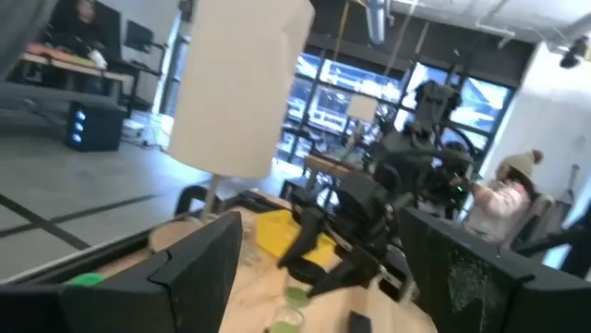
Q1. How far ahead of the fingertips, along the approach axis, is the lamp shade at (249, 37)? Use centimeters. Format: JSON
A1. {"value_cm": 29.5}

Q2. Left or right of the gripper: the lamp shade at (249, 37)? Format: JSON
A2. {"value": "left"}

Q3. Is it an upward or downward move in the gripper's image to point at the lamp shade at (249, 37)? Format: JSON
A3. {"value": "up"}

